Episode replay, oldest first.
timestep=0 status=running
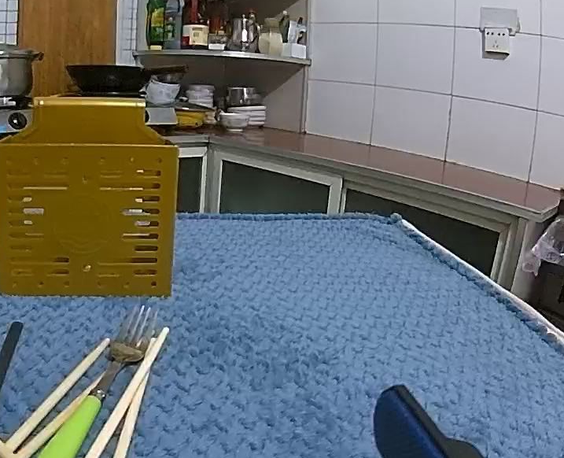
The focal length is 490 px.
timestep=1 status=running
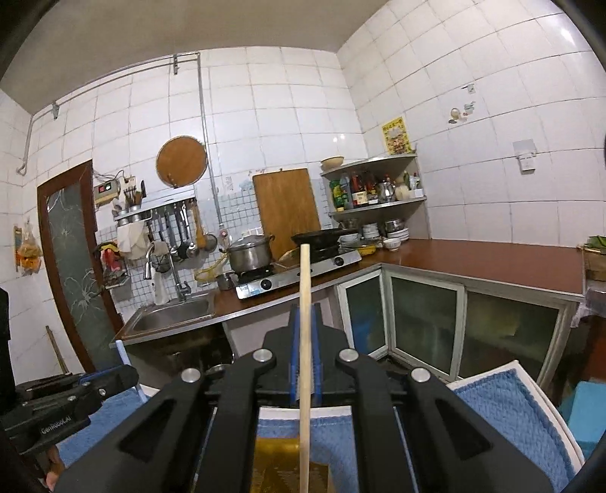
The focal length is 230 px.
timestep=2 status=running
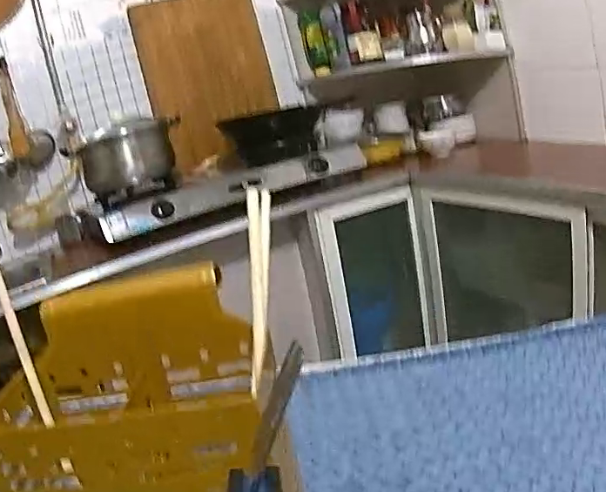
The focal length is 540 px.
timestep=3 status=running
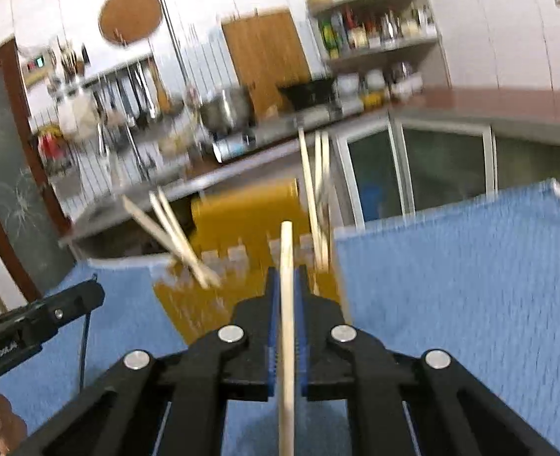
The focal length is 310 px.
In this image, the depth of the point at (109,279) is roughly 0.56 metres.
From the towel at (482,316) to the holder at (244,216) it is 0.26 metres.
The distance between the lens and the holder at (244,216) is 0.28 metres.
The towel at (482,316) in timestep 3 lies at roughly 0.25 metres from the camera.
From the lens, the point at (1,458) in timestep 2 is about 0.22 metres away.
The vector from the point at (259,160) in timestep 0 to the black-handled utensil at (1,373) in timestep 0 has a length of 1.28 metres.
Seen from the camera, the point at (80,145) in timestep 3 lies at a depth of 1.36 metres.
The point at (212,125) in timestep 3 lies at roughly 1.26 metres from the camera.
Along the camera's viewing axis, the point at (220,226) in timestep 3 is 0.29 metres out.
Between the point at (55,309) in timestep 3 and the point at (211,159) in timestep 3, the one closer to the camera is the point at (55,309) in timestep 3.
